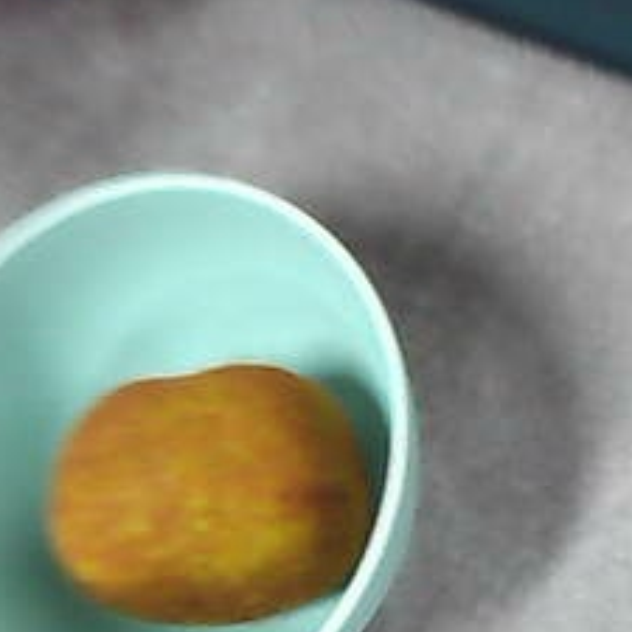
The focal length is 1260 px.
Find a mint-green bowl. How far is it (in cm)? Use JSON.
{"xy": [169, 271], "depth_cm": 29.1}
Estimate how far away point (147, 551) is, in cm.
26.0
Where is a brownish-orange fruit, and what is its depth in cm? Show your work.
Pixel: (206, 501)
Opposite edges: (47, 524), (363, 472)
Size in the image = √((363 − 47)² + (524 − 472)²) = 320 px
Real size ≈ 6.8 cm
Distance = focal length × real size / size in the image = 1260 × 6.8 / 320 = 26.8 cm
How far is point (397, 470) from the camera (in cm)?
22.9
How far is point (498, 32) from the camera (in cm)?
30.6
